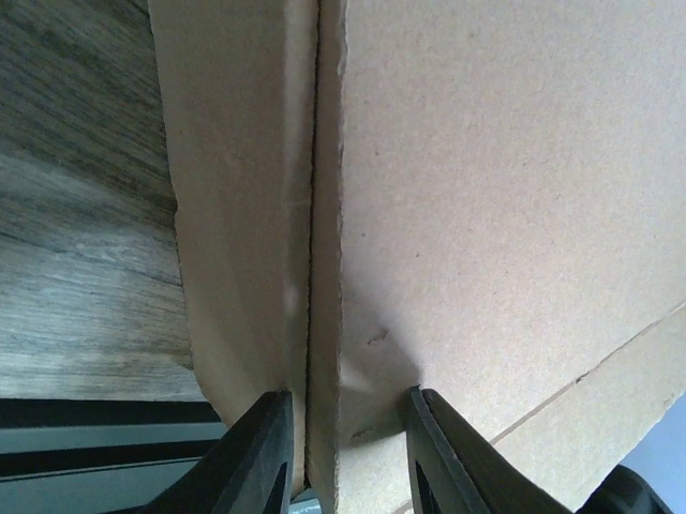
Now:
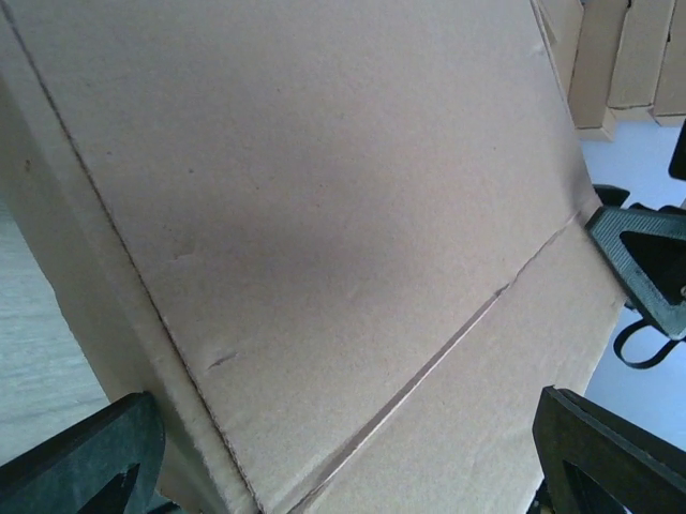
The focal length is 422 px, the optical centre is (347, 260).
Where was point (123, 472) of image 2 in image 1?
on the gripper
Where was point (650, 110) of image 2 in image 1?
out of view
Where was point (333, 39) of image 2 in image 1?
out of view
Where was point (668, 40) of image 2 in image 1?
out of view
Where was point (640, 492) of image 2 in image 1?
on the gripper
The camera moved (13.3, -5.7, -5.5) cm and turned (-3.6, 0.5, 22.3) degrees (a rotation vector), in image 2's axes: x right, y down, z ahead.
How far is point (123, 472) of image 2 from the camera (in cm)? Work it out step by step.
In image 1: it moves with the camera, so can't triangulate
Estimated depth ≈ 8.0 cm
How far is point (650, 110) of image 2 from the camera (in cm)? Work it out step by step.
In image 1: out of view, so can't triangulate
Estimated depth ≈ 56.3 cm
